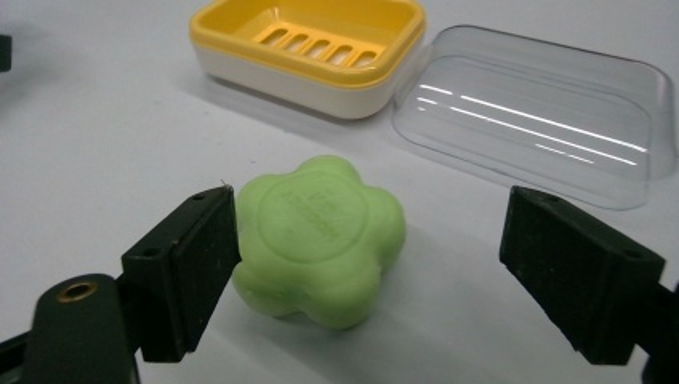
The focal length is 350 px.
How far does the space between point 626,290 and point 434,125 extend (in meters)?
0.143

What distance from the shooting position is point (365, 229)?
117 mm

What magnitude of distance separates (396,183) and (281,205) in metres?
0.071

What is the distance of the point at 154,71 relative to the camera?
0.239 metres

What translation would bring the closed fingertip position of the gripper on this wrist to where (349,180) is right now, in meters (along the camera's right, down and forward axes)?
(-0.005, -0.011, 0.018)

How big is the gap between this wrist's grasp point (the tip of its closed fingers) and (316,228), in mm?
18

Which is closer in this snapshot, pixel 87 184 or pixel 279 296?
pixel 279 296

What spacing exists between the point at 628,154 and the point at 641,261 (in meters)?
0.153

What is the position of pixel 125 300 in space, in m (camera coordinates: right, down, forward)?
(-0.039, 0.020, 0.064)

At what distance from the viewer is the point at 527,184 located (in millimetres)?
169

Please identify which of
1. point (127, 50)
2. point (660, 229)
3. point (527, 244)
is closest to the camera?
point (527, 244)

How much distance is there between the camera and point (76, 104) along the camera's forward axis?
8.64 inches

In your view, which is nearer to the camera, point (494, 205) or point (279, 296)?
point (279, 296)

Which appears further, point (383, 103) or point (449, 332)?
point (383, 103)

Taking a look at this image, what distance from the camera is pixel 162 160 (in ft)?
0.615

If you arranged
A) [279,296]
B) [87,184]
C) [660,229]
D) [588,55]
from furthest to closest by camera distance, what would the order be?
[588,55]
[87,184]
[660,229]
[279,296]

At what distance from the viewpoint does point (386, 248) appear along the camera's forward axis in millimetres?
121

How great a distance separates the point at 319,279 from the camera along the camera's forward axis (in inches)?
4.27

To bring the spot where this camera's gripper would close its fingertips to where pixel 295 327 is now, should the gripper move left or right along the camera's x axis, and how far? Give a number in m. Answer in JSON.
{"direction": "left", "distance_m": 0.025}

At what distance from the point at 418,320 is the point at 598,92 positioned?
0.608ft

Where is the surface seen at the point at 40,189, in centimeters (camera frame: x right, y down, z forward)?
(-15.3, -0.1, 17.7)

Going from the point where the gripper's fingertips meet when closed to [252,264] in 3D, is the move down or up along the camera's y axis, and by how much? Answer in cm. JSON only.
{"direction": "down", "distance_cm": 1.7}

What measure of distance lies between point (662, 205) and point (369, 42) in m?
0.184

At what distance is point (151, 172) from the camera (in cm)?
18.3

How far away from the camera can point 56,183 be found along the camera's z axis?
18.0cm

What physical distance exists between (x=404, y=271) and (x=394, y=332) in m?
0.025

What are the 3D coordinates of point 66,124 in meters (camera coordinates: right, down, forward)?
(-0.164, -0.041, 0.208)
